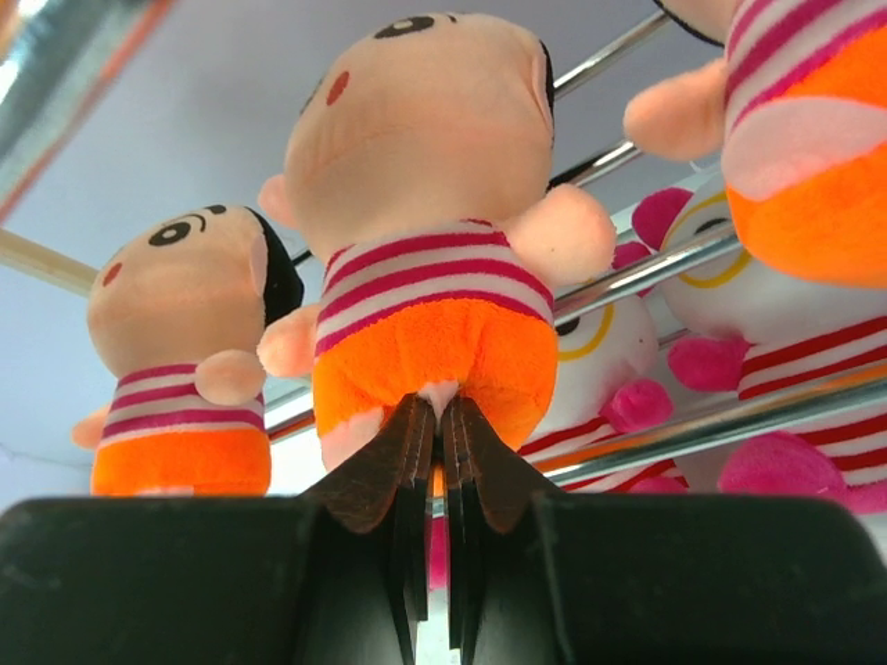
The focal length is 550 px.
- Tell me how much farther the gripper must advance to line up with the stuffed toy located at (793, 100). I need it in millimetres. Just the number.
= 12
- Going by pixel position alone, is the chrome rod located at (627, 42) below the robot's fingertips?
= no
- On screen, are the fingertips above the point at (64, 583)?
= yes
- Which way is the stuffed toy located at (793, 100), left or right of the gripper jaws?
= right
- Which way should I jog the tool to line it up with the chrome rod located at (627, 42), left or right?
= right
